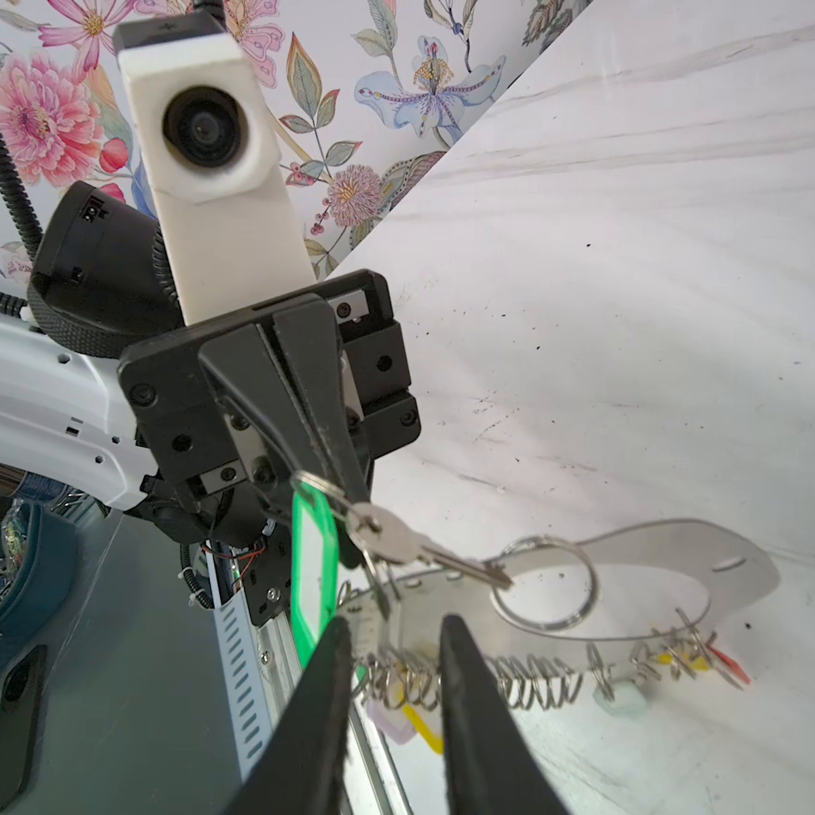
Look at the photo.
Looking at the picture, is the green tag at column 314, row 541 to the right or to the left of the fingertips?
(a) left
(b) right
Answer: a
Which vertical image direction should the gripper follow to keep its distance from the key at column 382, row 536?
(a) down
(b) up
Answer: a
